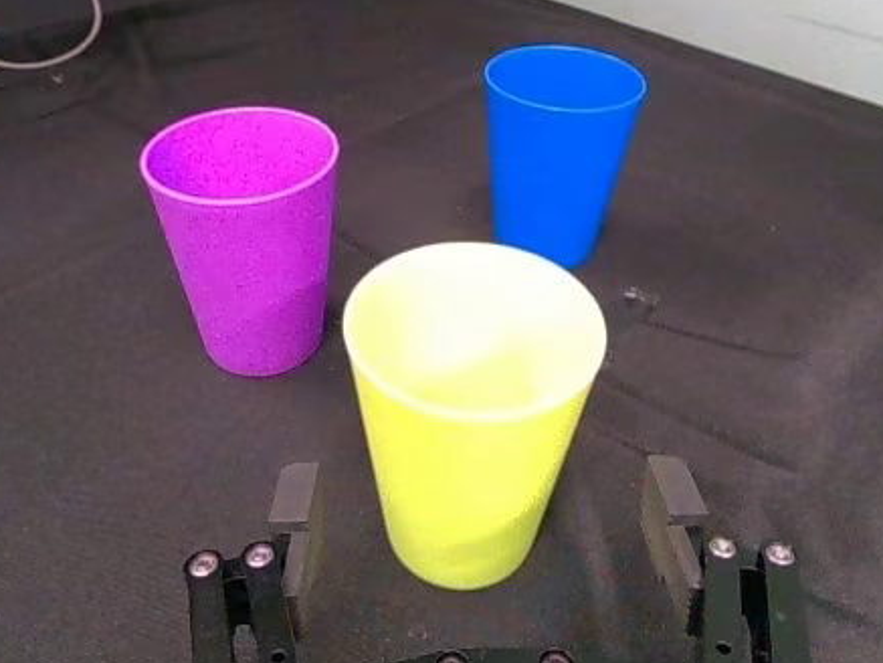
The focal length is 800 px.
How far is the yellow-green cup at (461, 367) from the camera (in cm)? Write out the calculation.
Real span ≈ 9.1 cm
Opposite edges: (392, 546), (507, 248)
Span in pixels = √((507 - 392)² + (546 - 248)²) = 319 px
Distance from the camera = focal length · real span / span in pixels = 800 · 9.1 / 319 = 22.8 cm
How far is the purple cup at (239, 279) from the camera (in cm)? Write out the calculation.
Real span ≈ 9.4 cm
Opposite edges: (239, 108), (239, 372)
Span in pixels = 372 - 108 = 264 px
Distance from the camera = focal length · real span / span in pixels = 800 · 9.4 / 264 = 28.5 cm
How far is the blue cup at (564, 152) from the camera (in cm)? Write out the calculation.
Real span ≈ 5.5 cm
Opposite edges: (489, 127), (619, 171)
Span in pixels = √((619 - 489)² + (171 - 127)²) = 137 px
Distance from the camera = focal length · real span / span in pixels = 800 · 5.5 / 137 = 32.1 cm
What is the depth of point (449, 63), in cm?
52.8
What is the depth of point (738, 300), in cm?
33.3
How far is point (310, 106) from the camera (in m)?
0.471
